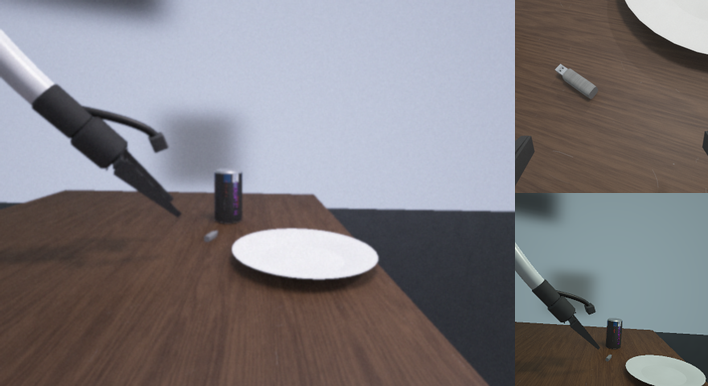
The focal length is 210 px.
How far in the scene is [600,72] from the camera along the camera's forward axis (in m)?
0.209

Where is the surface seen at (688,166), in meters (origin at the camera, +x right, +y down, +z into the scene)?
(0.060, 0.054, 0.163)

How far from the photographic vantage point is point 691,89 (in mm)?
189

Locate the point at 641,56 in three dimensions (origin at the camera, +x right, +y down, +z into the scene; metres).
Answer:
(0.029, -0.039, 0.210)

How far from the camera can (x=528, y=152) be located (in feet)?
0.312

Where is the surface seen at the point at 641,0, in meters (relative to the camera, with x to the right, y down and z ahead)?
(0.030, -0.096, 0.217)

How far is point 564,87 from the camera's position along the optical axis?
0.207 metres

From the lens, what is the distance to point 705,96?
184 mm

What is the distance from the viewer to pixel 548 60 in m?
0.223

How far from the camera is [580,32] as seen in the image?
23.3cm

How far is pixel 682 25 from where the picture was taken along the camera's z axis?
0.203 metres

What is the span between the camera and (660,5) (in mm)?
219

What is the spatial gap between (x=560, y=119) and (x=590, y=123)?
0.028m
